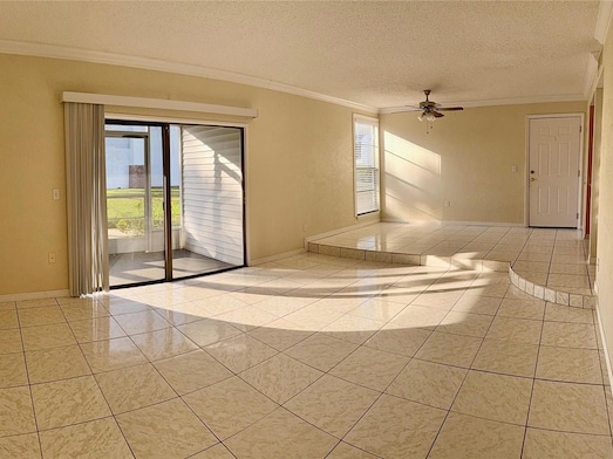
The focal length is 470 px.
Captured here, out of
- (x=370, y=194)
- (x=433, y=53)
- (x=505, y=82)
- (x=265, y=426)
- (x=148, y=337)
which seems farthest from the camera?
(x=370, y=194)

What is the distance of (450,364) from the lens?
3121mm

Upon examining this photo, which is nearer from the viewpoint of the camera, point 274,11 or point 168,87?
point 274,11

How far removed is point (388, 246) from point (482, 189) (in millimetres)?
3190

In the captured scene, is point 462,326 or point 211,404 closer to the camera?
point 211,404

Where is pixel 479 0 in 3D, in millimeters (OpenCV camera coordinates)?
(1383, -1833, 3808)

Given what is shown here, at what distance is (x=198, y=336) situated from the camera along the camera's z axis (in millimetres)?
3685

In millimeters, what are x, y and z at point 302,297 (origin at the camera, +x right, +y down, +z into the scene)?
(-40, 712, 4841)

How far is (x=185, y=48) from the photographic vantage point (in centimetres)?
477

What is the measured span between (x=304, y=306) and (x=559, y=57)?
427 centimetres

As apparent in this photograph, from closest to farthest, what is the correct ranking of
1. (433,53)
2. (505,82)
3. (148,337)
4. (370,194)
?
1. (148,337)
2. (433,53)
3. (505,82)
4. (370,194)

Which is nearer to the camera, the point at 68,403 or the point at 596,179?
the point at 68,403

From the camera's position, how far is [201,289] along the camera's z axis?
206 inches

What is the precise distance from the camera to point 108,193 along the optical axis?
199 inches

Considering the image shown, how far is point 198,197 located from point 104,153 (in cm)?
143

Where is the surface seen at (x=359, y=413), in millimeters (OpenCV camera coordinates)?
(279, 985, 2505)

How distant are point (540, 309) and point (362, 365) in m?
2.07

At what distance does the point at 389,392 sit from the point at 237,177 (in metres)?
4.16

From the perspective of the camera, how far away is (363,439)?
2263 mm

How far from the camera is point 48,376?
9.63 feet

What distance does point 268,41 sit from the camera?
4.64 m

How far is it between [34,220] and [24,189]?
13.1 inches

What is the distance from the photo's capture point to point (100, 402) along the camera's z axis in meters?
2.61
